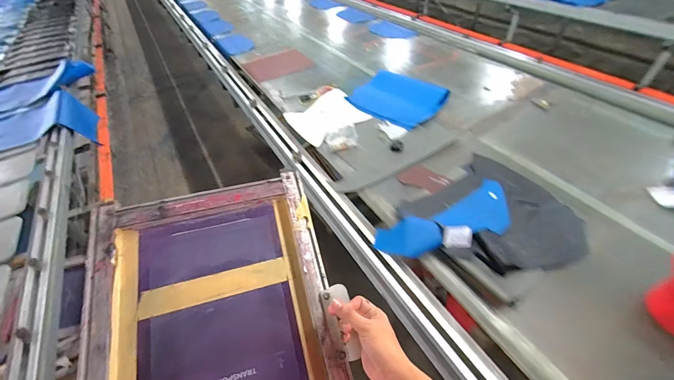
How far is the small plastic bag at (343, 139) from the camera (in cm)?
116.9
